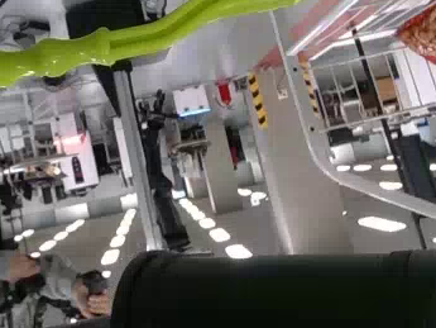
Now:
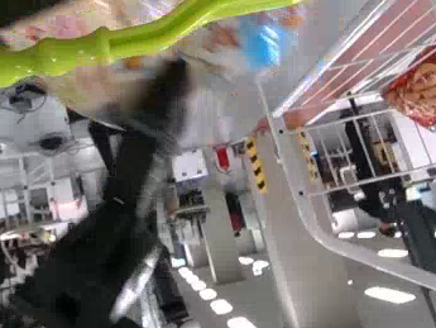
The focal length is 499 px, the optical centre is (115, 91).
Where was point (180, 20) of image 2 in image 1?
moved
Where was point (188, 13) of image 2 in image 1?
moved
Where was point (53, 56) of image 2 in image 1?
moved
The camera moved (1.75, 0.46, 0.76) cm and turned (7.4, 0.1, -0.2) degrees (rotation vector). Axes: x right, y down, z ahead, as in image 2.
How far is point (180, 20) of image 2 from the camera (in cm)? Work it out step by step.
In image 1: it moved, so can't triangulate
Depth by eye ≈ 17.6 cm
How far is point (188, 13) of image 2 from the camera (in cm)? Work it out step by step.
In image 1: it moved, so can't triangulate
Depth by eye ≈ 17.7 cm
